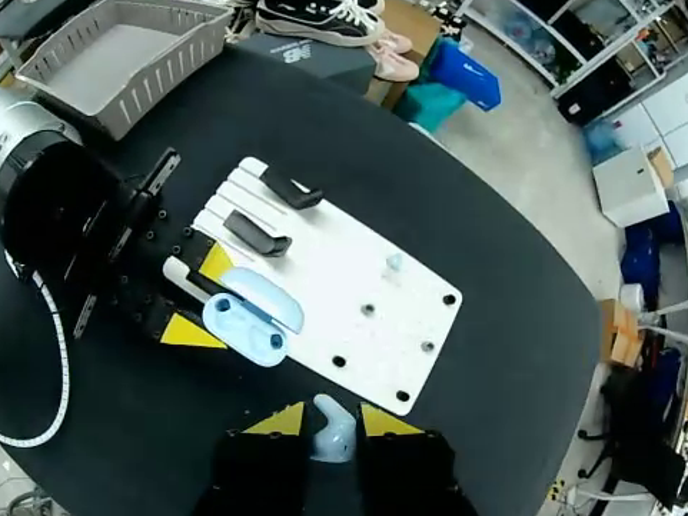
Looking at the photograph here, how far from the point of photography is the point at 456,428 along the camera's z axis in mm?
307

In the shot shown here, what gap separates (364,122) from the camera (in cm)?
38.0

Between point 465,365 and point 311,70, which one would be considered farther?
point 311,70

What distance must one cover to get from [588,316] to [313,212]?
20.69 inches

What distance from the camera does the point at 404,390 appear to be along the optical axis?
0.295m

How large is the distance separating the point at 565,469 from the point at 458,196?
6.382 ft

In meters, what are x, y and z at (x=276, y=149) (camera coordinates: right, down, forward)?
(-0.078, -0.131, 0.336)

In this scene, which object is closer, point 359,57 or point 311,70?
point 311,70

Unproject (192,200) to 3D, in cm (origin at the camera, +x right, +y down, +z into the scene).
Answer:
(-16.3, -6.6, 29.6)

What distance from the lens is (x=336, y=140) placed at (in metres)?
0.360

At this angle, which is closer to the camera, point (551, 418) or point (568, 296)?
point (551, 418)

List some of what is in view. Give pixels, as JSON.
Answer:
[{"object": "small pale earbud", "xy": [331, 429]}]

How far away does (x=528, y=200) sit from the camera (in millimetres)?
1516

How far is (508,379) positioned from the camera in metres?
0.342

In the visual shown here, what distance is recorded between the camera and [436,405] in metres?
0.308

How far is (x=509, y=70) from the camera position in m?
1.939

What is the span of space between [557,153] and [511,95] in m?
0.557

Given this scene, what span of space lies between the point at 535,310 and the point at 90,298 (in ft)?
1.659
